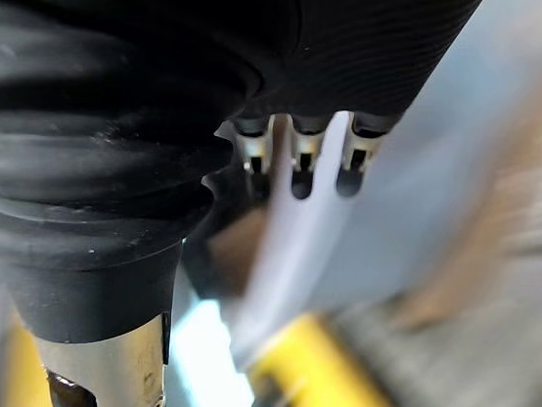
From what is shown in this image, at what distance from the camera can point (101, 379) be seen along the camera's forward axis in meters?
0.067

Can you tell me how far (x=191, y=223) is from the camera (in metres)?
0.066

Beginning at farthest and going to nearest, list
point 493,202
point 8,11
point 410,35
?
point 493,202
point 410,35
point 8,11

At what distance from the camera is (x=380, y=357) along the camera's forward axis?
2.432 feet

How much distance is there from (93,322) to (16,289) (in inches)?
0.61

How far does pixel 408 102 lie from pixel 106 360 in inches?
4.20

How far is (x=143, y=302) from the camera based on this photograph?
0.065 m

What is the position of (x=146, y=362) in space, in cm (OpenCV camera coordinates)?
(-3.2, 4.1, 7.4)

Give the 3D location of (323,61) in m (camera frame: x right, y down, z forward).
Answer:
(0.012, -0.033, 0.072)

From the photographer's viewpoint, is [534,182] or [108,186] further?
[534,182]

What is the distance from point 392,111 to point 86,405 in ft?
0.385

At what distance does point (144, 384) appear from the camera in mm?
76

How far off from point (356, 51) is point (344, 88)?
1.4 centimetres

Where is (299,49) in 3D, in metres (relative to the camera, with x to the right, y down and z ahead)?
(0.006, -0.033, 0.067)

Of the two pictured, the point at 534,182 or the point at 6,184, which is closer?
the point at 6,184

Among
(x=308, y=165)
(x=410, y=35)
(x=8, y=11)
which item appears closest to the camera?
(x=8, y=11)

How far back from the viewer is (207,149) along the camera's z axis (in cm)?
6.3

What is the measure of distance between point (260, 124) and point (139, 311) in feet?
0.267

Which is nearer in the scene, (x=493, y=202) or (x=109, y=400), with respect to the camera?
(x=109, y=400)

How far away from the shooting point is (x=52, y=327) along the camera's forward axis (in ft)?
0.190

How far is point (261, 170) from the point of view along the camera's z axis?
5.98 inches

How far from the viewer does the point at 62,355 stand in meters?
0.062

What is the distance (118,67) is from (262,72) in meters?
0.033
